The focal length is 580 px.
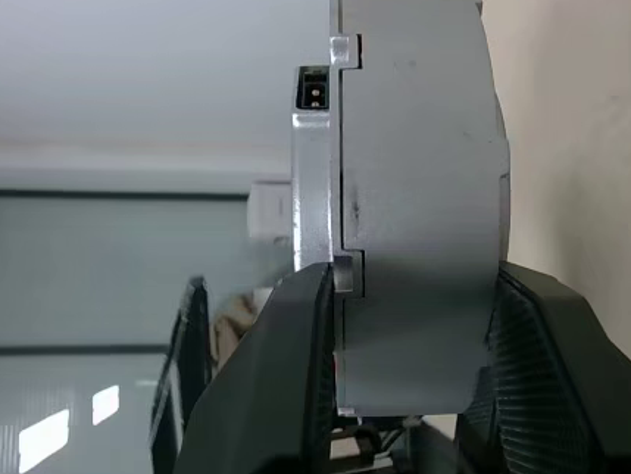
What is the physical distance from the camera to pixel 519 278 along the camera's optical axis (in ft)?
0.27

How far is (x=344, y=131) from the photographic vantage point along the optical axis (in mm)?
92

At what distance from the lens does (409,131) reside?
0.09 m

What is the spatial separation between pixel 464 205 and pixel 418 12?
0.04 m

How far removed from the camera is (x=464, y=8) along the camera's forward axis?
0.339ft

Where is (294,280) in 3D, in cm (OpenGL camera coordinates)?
(-0.3, -0.6, -8.5)

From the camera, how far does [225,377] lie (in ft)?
0.23

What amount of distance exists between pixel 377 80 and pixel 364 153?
14mm

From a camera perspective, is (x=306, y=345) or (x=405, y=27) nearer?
(x=306, y=345)

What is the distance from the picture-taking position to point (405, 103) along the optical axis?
0.306 feet

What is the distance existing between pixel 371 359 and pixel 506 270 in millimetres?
26

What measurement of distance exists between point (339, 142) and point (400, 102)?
0.01 metres

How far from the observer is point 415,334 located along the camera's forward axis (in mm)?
93

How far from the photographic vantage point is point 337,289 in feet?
0.30

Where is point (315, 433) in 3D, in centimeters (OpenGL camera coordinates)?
(0.0, -2.1, -6.2)

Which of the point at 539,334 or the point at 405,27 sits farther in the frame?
the point at 405,27

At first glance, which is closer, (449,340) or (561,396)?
(561,396)

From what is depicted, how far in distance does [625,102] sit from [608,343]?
0.16 m

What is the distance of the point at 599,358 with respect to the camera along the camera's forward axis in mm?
68

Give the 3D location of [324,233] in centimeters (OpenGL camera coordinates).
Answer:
(0.2, 0.1, -9.7)
